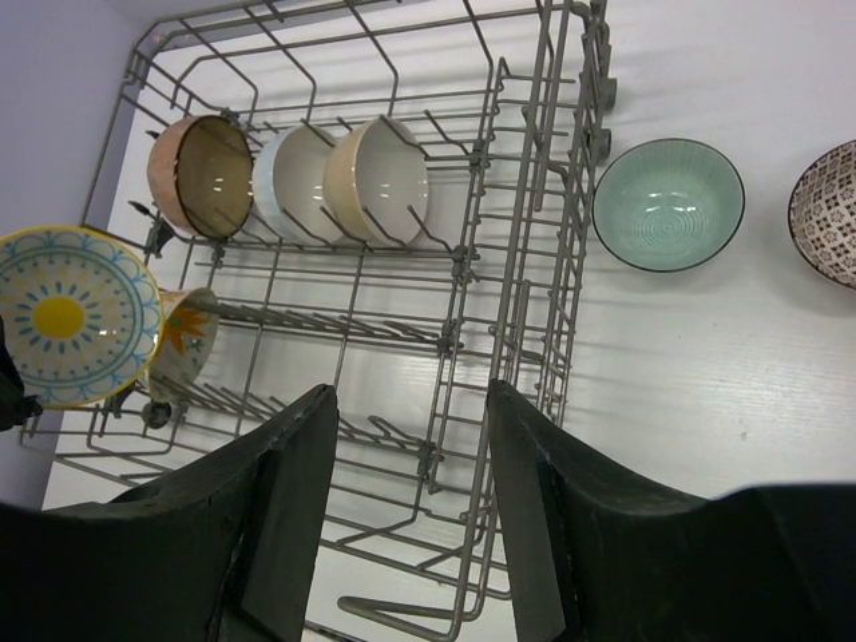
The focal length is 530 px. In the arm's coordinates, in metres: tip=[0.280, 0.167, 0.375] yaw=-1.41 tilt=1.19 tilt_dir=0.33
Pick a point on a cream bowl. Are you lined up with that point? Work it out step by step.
Cream bowl: pixel (381, 181)
Going straight down, the gripper lands at: (582, 449)
Gap right in the picture ≈ -0.150 m
Gap up in the picture ≈ 0.245 m
Picture right, in the arm's axes = (cos(yaw), sin(yaw)) = (cos(-1.41), sin(-1.41)) = (0.160, -0.987)
Picture up, in the arm's axes = (-sin(yaw), cos(yaw)) = (0.987, 0.160)
Move = gap right * picture right + gap up * picture up = -0.150 * (0.160, -0.987) + 0.245 * (0.987, 0.160) = (0.218, 0.187) m
Target = tip + move = (0.280, 0.167) + (0.218, 0.187) = (0.498, 0.354) m
Length of the move = sqrt(0.218^2 + 0.187^2) = 0.287 m
Lined up (within 0.02 m)? 0.287 >= 0.02, so no
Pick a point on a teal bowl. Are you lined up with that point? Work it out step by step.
Teal bowl: pixel (666, 203)
Going straight down, the gripper lands at: (582, 449)
Gap right in the picture ≈ 0.091 m
Gap up in the picture ≈ 0.200 m
Picture right, in the arm's axes = (cos(yaw), sin(yaw)) = (cos(-1.41), sin(-1.41)) = (0.160, -0.987)
Picture up, in the arm's axes = (-sin(yaw), cos(yaw)) = (0.987, 0.160)
Move = gap right * picture right + gap up * picture up = 0.091 * (0.160, -0.987) + 0.200 * (0.987, 0.160) = (0.212, -0.058) m
Target = tip + move = (0.280, 0.167) + (0.212, -0.058) = (0.492, 0.109) m
Length of the move = sqrt(0.212^2 + (-0.058)^2) = 0.220 m
Lined up (within 0.02 m)? 0.220 >= 0.02, so no
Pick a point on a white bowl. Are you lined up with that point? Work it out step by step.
White bowl: pixel (297, 181)
Going straight down, the gripper lands at: (582, 449)
Gap right in the picture ≈ -0.230 m
Gap up in the picture ≈ 0.254 m
Picture right, in the arm's axes = (cos(yaw), sin(yaw)) = (cos(-1.41), sin(-1.41)) = (0.160, -0.987)
Picture up, in the arm's axes = (-sin(yaw), cos(yaw)) = (0.987, 0.160)
Move = gap right * picture right + gap up * picture up = -0.230 * (0.160, -0.987) + 0.254 * (0.987, 0.160) = (0.214, 0.268) m
Target = tip + move = (0.280, 0.167) + (0.214, 0.268) = (0.494, 0.435) m
Length of the move = sqrt(0.214^2 + 0.268^2) = 0.343 m
Lined up (within 0.02 m)? 0.343 >= 0.02, so no
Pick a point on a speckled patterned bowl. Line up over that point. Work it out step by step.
Speckled patterned bowl: pixel (827, 211)
Going straight down, the gripper lands at: (582, 449)
Gap right in the picture ≈ 0.204 m
Gap up in the picture ≈ 0.174 m
Picture right, in the arm's axes = (cos(yaw), sin(yaw)) = (cos(-1.41), sin(-1.41)) = (0.160, -0.987)
Picture up, in the arm's axes = (-sin(yaw), cos(yaw)) = (0.987, 0.160)
Move = gap right * picture right + gap up * picture up = 0.204 * (0.160, -0.987) + 0.174 * (0.987, 0.160) = (0.204, -0.174) m
Target = tip + move = (0.280, 0.167) + (0.204, -0.174) = (0.484, -0.007) m
Length of the move = sqrt(0.204^2 + (-0.174)^2) = 0.268 m
Lined up before moving (within 0.02 m)? 0.268 >= 0.02, so no
